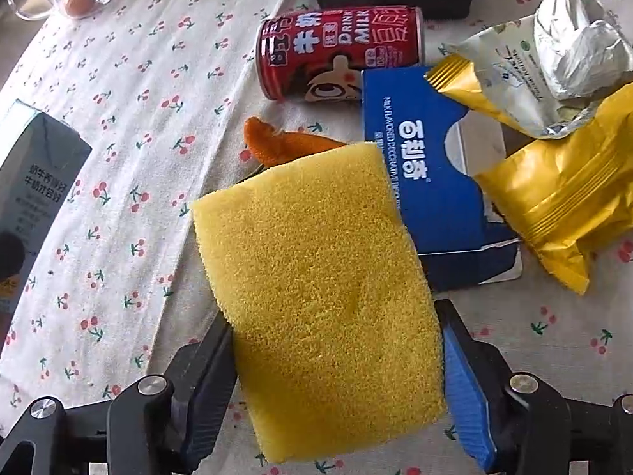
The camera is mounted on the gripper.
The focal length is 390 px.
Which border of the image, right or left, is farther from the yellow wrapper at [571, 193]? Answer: left
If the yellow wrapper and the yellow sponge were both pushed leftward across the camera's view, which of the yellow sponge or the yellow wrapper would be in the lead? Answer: the yellow sponge
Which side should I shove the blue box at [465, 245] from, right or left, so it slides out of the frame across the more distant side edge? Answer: right
